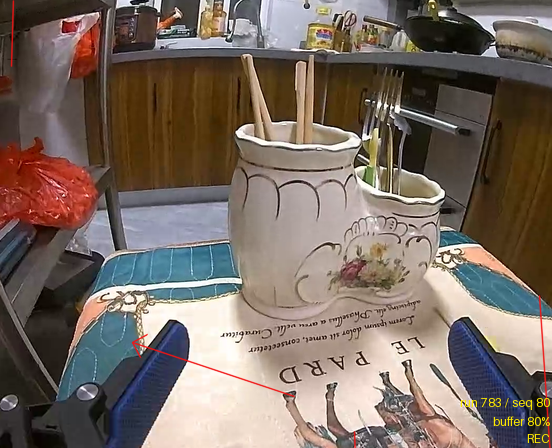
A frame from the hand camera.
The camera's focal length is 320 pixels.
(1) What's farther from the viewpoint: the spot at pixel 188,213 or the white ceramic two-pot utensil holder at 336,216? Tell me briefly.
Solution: the spot at pixel 188,213
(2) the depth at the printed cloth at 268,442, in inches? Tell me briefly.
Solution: Roughly 5.8 in.
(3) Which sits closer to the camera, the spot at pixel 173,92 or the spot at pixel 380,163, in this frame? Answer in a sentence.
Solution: The closer one is the spot at pixel 380,163.
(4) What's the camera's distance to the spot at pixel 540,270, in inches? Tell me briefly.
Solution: Around 18.5 in.
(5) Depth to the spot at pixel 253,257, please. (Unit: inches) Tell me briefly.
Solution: 8.4 in.
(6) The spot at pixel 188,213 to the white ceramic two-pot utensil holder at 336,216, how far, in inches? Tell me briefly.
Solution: Around 56.9 in.
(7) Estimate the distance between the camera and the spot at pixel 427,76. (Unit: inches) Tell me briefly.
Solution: Depth: 30.6 in.
